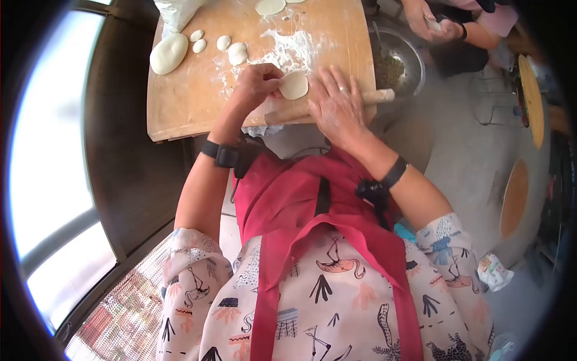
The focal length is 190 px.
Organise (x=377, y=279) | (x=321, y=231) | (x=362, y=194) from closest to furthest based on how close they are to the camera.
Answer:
(x=377, y=279) < (x=321, y=231) < (x=362, y=194)

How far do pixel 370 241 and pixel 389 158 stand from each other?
142mm

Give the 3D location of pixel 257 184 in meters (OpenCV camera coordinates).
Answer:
(-0.089, 0.001, 0.457)

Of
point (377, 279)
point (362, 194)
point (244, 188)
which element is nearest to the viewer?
point (377, 279)

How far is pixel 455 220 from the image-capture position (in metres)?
0.207

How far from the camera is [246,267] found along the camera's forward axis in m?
0.212

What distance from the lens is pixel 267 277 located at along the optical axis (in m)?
0.184

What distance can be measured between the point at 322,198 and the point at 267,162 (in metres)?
0.213

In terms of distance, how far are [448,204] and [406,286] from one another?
0.186 meters

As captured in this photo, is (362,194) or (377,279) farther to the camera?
(362,194)

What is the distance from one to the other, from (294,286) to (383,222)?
10.25 inches

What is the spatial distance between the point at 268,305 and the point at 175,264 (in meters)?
0.136

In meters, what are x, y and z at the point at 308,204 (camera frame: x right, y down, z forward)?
(0.028, 0.038, 0.343)

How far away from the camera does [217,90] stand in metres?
0.361

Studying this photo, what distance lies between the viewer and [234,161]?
0.870ft

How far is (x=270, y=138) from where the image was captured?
0.881m

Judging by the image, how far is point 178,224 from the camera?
250mm

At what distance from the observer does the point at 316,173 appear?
45.1 cm

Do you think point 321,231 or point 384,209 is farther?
point 384,209

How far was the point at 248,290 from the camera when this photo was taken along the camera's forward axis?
180mm

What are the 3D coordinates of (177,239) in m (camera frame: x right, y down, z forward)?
(-0.173, 0.084, 0.228)

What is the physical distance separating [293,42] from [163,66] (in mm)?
337

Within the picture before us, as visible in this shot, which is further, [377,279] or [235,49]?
[235,49]
